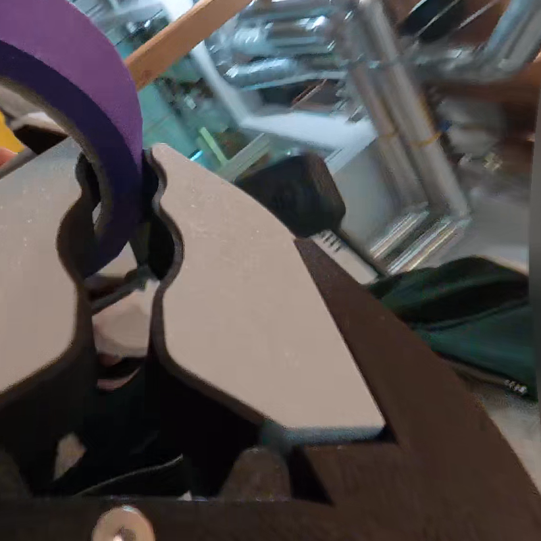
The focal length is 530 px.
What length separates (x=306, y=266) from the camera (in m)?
0.092

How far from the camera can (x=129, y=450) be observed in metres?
0.332

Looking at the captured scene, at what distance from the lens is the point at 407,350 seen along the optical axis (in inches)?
3.26

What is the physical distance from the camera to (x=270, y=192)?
0.281m

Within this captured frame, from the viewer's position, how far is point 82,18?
100mm

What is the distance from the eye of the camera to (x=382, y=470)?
0.069 m

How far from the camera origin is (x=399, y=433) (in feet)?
0.240

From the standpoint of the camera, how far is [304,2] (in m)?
2.849

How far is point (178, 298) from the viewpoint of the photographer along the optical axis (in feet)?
0.269
